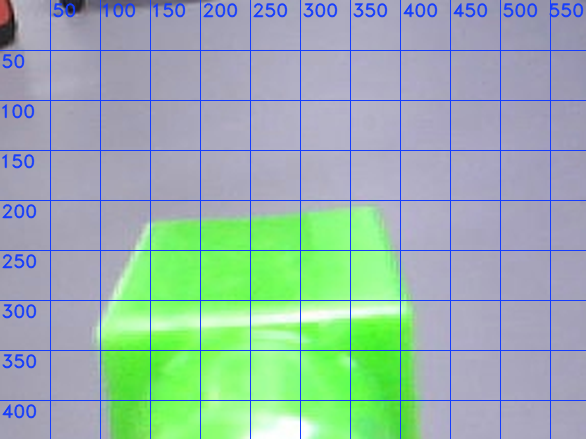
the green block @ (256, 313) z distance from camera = 0.10 meters
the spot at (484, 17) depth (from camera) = 2.43 meters
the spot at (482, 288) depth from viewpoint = 1.73 meters
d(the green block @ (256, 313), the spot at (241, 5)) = 2.53 meters
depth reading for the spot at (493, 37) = 2.36 meters
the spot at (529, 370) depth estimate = 1.59 meters
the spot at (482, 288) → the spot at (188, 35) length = 1.09 meters
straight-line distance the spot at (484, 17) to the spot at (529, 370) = 1.11 meters
